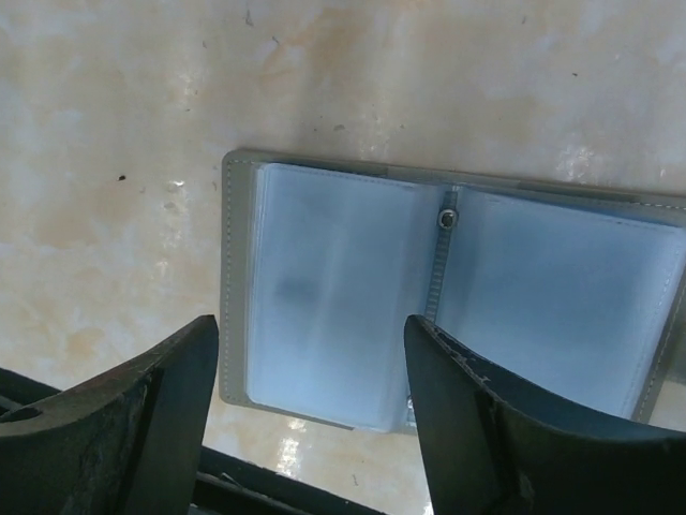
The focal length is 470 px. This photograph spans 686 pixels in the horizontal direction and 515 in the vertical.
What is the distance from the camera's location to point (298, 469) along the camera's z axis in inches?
7.99

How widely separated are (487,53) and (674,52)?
0.052 meters

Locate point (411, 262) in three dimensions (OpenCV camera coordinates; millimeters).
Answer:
(22, 2, 156)

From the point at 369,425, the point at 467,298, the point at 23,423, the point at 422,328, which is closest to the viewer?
the point at 23,423

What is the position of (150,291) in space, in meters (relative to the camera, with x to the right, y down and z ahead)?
(-0.081, 0.014, 0.190)

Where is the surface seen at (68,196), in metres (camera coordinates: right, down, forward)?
(-0.113, -0.025, 0.184)

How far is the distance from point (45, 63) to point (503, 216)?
0.174 metres

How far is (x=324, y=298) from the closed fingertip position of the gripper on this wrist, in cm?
1.8

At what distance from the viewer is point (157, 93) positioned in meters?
0.166

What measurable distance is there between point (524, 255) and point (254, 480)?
0.525 ft

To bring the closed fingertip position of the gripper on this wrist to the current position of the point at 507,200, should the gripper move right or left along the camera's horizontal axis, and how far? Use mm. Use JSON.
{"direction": "right", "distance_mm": 60}

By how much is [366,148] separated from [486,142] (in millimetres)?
39

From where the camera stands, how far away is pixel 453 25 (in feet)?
0.475

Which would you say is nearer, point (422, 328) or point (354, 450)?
point (422, 328)

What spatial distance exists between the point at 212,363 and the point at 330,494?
0.107 m

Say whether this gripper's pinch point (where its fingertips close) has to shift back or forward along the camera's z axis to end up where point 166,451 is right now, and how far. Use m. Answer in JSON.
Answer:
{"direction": "back", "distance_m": 0.052}

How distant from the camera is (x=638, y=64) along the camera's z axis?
0.140 meters

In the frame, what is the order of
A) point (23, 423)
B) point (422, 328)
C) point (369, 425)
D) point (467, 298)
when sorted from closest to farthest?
point (23, 423)
point (422, 328)
point (467, 298)
point (369, 425)

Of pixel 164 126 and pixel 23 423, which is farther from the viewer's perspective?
pixel 164 126

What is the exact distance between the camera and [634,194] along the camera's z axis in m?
0.149

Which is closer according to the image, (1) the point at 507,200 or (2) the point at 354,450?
(1) the point at 507,200

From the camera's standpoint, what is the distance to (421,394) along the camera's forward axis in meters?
0.125

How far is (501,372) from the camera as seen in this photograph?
98mm

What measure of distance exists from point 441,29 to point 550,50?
3.4 cm

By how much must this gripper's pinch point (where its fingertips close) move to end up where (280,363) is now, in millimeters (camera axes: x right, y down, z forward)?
(-13, 18, 26)

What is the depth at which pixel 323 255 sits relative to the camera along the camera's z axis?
160 mm

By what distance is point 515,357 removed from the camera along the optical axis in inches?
6.10
